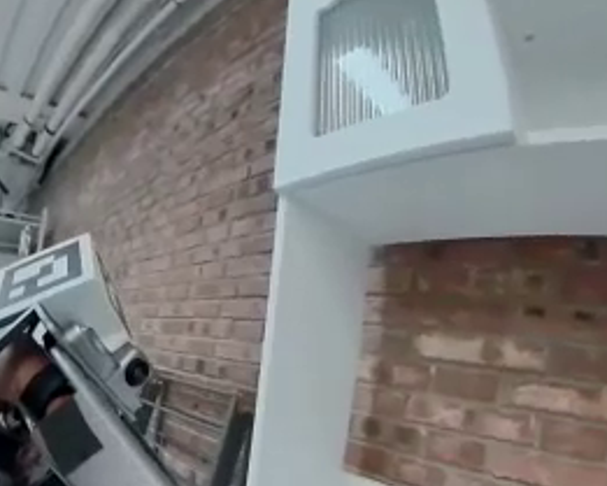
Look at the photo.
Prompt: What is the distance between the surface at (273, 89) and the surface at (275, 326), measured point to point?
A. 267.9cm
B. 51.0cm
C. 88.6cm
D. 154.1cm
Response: C. 88.6cm

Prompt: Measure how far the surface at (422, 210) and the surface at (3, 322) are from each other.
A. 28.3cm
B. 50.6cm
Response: B. 50.6cm

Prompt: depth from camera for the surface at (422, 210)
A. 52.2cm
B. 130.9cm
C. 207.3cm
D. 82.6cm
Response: A. 52.2cm

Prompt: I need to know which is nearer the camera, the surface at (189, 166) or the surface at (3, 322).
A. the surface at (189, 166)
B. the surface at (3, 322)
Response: B. the surface at (3, 322)

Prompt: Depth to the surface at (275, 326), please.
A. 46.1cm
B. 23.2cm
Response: A. 46.1cm

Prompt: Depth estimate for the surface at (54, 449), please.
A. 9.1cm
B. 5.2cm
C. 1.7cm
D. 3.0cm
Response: A. 9.1cm

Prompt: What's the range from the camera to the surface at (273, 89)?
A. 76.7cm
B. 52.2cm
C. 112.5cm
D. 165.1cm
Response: C. 112.5cm

